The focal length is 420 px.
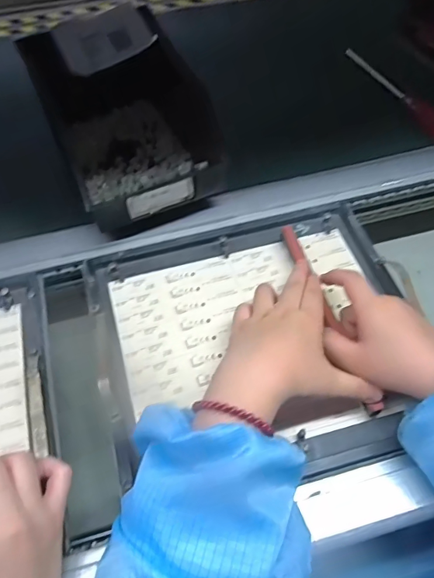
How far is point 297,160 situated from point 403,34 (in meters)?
0.248

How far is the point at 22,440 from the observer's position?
35.6 cm

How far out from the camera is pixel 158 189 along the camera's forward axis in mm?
440

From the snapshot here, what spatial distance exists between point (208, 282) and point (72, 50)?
0.954 ft

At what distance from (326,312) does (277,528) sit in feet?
0.711

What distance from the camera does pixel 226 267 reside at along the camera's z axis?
1.516 feet

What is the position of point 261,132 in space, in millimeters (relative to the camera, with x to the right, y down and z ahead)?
(85, -301, 858)

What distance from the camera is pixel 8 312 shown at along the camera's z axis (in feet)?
1.410

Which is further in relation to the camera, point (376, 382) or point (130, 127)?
point (130, 127)

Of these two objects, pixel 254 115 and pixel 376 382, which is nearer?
pixel 376 382

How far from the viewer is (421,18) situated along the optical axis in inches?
26.76

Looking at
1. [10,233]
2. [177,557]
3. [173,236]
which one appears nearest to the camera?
[177,557]

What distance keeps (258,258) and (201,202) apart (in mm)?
109

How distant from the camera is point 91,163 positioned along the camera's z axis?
20.93 inches

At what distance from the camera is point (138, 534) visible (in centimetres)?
24.7

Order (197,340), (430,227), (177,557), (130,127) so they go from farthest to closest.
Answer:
(430,227), (130,127), (197,340), (177,557)

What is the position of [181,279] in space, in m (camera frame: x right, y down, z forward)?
(-0.038, -0.009, 0.452)

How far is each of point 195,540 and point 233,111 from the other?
0.790 m

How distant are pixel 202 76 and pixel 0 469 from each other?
2.534 ft

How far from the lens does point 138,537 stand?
9.65 inches

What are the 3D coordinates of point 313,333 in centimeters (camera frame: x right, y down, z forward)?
(7.9, 3.7, 35.0)

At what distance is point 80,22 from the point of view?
48.1 cm

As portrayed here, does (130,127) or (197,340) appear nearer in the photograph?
(197,340)
